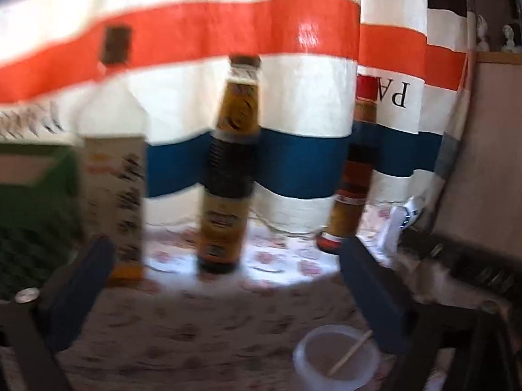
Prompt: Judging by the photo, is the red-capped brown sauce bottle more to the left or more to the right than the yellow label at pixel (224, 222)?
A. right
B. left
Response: A

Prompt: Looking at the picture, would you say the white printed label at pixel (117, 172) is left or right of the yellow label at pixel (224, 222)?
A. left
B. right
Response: A

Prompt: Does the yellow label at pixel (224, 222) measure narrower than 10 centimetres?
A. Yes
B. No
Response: A

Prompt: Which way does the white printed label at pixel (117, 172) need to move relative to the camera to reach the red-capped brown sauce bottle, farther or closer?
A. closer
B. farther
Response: B

